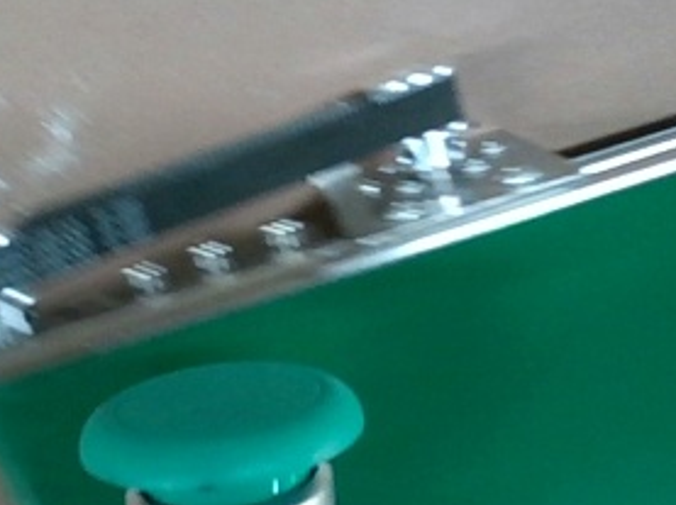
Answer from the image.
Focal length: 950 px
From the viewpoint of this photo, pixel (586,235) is 19.0 centimeters away.
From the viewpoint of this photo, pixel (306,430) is 12.5 centimeters away.
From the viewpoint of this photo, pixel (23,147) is 23.9 centimeters away.
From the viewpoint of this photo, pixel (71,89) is 23.7 centimeters away.
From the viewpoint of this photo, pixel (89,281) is 19.1 centimeters away.
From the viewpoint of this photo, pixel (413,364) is 19.3 centimeters away.
